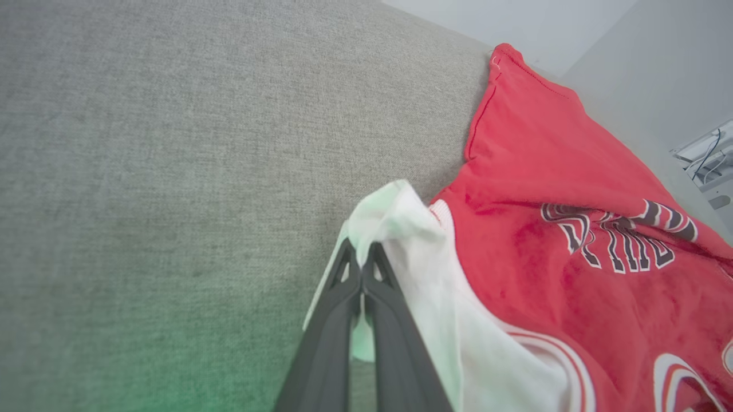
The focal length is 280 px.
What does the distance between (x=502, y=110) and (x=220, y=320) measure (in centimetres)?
24.0

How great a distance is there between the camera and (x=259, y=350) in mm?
94

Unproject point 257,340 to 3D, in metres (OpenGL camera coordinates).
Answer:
(-0.038, -0.042, -0.095)

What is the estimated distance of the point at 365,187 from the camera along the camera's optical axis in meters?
0.139

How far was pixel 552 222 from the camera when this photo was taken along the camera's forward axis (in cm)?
17.0

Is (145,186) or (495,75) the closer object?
(145,186)

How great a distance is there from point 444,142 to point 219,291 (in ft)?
0.492

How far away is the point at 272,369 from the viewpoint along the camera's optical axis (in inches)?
3.68

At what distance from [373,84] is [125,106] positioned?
13.1 centimetres

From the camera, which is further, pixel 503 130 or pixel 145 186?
pixel 503 130

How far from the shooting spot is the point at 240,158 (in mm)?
121

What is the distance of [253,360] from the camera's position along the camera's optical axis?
92 millimetres

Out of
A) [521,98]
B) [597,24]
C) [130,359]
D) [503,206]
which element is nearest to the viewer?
[130,359]

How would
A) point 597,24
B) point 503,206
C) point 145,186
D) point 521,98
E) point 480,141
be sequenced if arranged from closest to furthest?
point 145,186 < point 503,206 < point 480,141 < point 521,98 < point 597,24

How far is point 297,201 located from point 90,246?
7.1 cm

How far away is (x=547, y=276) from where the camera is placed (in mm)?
148

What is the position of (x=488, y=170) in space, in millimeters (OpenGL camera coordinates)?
(76, 30, -175)

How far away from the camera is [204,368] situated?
0.087m

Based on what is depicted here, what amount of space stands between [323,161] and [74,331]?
10.7 centimetres

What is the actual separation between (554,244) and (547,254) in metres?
0.010

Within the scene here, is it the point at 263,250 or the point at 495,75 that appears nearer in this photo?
the point at 263,250

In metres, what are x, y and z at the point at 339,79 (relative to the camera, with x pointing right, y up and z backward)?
(-0.017, 0.086, -0.171)

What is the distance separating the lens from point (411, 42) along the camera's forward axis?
240 mm
